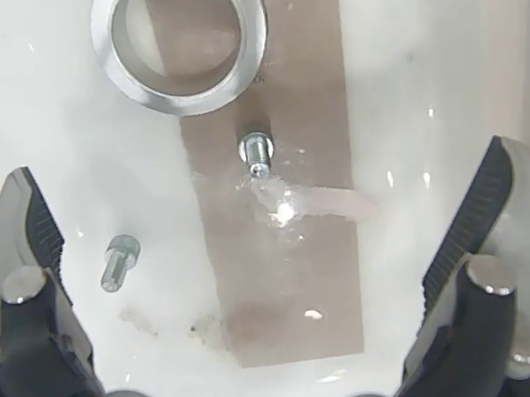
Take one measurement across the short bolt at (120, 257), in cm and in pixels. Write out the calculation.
Actual span ≈ 2.4 cm
Edge pixels: (104, 290), (131, 236)
Span in pixels = √((131 − 104)² + (290 − 236)²) = 60 px
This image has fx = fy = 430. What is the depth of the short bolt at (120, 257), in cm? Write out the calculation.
Distance from the camera = focal length × actual span ÷ span in pixels = 430 × 2.4 ÷ 60 = 17.2 cm
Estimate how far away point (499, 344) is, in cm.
7.0
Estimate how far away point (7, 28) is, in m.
0.134
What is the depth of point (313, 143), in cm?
15.9
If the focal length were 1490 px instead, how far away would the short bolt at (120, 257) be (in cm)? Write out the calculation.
Distance from the camera = focal length × actual span ÷ span in pixels = 1490 × 2.4 ÷ 60 = 59.6 cm
